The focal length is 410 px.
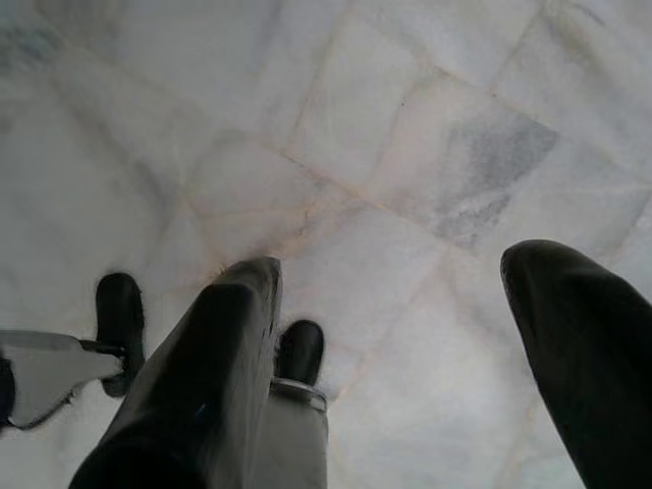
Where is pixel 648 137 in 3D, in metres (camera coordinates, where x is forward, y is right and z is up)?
(0.677, 0.535, 0.169)

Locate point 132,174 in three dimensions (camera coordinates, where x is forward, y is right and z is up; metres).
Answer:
(0.657, -0.305, 0.104)

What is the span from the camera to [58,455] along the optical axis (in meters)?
0.648

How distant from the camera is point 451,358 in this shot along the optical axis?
2.170ft

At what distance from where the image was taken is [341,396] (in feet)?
2.157

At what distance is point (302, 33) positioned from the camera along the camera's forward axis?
0.664m

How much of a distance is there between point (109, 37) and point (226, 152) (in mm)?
263

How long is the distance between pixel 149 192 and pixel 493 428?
0.670m

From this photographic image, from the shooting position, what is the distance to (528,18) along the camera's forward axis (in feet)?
2.209

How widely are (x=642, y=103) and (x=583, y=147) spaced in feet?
0.405

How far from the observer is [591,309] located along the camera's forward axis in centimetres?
6.7

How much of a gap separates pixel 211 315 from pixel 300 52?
674 millimetres

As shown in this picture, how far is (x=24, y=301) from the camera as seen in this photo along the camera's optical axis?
0.654 meters

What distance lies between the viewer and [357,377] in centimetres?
65.8

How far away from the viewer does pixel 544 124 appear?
2.204 feet

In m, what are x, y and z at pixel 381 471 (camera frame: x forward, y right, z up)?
(0.657, 0.092, -0.371)

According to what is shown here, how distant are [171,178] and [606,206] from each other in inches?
27.96

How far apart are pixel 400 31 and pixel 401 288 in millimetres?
417
